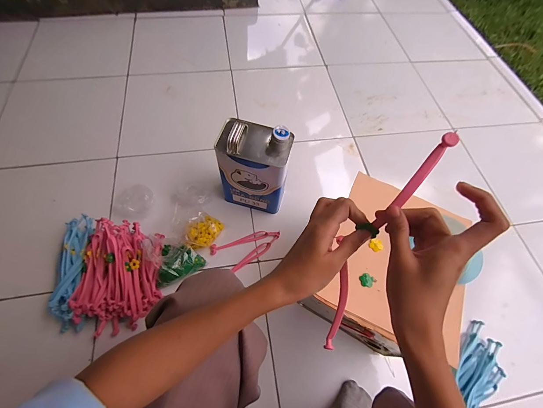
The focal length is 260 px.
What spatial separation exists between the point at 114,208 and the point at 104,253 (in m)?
0.190

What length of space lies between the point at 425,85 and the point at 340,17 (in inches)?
20.95

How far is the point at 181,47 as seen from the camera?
3.784 ft

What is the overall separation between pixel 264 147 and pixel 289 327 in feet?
1.413

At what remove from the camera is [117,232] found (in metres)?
0.591

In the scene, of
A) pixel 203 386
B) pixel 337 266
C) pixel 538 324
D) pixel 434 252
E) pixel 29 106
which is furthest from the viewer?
pixel 29 106

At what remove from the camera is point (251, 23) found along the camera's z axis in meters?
1.284

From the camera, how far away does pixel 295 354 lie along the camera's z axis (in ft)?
1.990

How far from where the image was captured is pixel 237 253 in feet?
2.315

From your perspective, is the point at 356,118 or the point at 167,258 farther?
the point at 356,118

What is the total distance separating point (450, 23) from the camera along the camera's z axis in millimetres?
1277

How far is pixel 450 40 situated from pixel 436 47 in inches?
4.52

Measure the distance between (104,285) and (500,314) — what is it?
39.13 inches

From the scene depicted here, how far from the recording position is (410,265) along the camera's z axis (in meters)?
0.214

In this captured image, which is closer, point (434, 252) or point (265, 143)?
point (434, 252)

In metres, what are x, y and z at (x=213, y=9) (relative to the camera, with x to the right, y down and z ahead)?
(-0.261, -0.879, 1.179)

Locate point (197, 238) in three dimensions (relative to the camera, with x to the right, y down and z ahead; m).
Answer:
(-0.193, 0.090, 0.675)

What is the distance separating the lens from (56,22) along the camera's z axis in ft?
3.568

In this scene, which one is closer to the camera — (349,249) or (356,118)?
(349,249)

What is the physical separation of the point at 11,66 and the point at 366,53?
1468 millimetres

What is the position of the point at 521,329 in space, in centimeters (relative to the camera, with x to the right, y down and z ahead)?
(63.1, 31.8, 65.9)

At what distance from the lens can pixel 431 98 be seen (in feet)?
3.339

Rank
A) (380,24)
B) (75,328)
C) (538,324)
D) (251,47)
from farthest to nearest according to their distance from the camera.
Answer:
1. (251,47)
2. (380,24)
3. (538,324)
4. (75,328)
